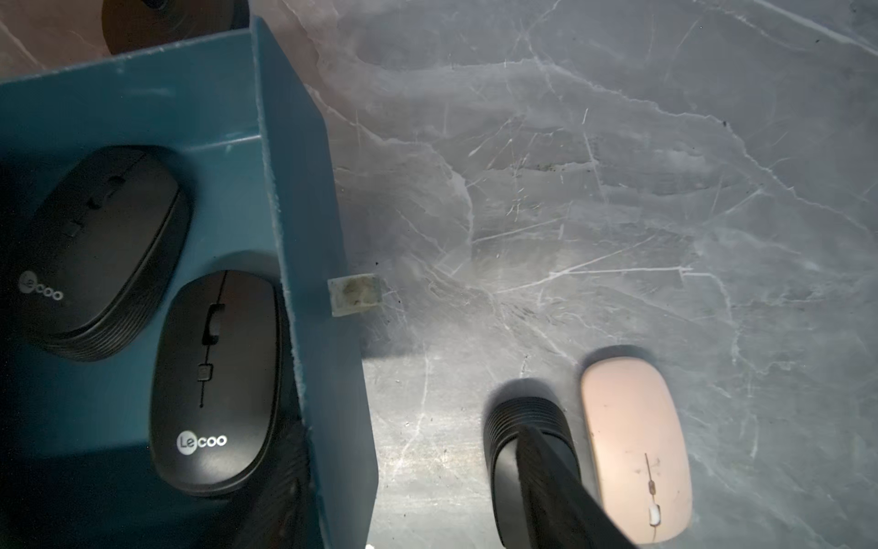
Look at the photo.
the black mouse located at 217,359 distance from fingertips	9.9 centimetres
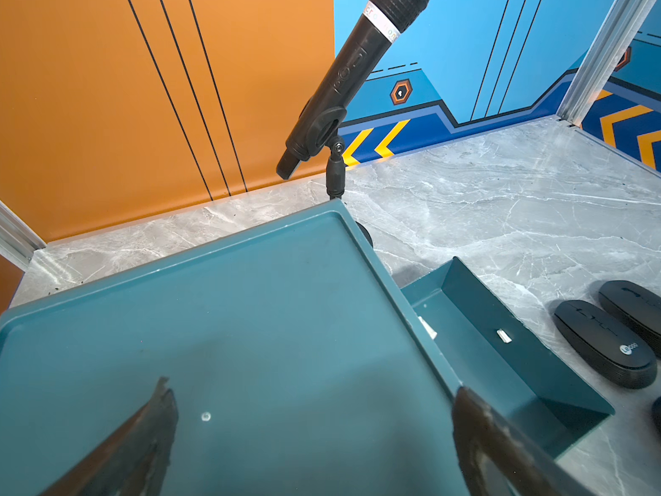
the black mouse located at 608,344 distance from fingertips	38.9 centimetres
